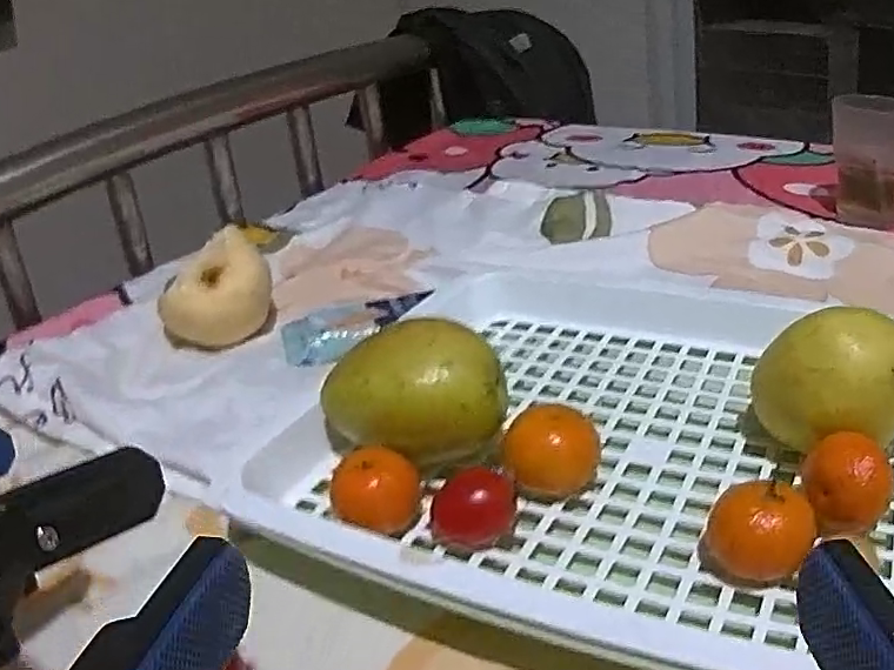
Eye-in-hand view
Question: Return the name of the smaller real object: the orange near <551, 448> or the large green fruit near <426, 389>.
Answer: The orange

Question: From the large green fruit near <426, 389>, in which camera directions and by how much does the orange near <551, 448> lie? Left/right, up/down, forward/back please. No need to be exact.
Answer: 5 cm right, 2 cm down and 0 cm back

